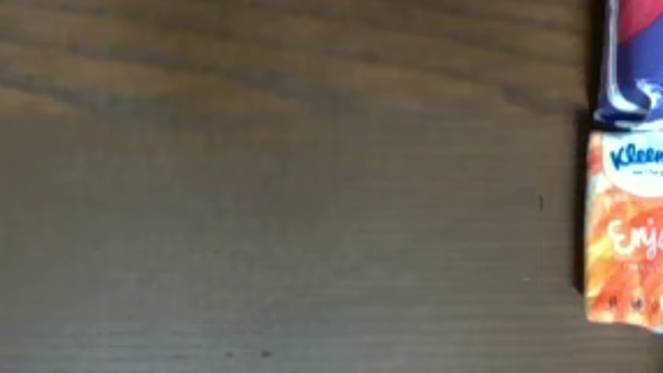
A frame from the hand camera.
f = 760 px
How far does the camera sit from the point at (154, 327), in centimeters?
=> 28.6
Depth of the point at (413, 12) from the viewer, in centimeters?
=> 30.1
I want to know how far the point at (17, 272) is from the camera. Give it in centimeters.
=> 28.0
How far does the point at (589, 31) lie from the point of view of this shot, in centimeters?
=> 31.0
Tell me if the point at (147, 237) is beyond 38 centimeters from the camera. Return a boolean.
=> False
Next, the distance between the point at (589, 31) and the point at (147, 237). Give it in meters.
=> 0.198
